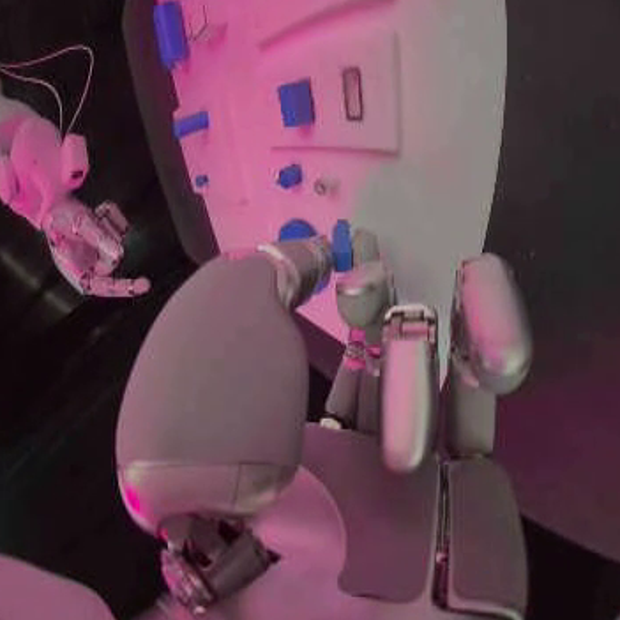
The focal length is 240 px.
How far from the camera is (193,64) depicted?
196 mm

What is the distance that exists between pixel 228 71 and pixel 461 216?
0.21 metres

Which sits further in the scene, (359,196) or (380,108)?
(359,196)

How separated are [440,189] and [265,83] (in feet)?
0.46

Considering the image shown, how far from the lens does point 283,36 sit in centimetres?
11.5

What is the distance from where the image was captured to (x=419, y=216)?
0.413 ft

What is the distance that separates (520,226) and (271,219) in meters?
0.22

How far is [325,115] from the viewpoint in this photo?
0.13 m

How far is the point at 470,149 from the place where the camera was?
87 mm

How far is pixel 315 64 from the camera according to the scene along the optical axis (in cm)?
11.3

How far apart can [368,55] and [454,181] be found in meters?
0.07

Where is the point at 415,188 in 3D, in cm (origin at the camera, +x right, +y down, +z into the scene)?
(5.9, -5.4, 11.8)

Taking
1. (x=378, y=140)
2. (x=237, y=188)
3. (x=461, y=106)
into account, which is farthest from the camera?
(x=237, y=188)

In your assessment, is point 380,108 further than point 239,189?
No

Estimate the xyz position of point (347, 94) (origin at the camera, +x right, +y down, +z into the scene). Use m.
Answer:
(0.021, -0.095, 0.110)

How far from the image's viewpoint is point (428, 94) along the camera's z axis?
8.7 cm

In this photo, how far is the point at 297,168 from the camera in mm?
174

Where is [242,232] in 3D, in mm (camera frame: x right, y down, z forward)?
(-90, -83, 306)

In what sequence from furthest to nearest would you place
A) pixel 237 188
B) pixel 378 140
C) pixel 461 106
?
1. pixel 237 188
2. pixel 378 140
3. pixel 461 106

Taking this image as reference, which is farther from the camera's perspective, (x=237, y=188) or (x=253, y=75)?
(x=237, y=188)

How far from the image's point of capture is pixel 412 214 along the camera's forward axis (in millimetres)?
129

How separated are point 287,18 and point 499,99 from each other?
0.414 feet

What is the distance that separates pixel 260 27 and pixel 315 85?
0.198 feet
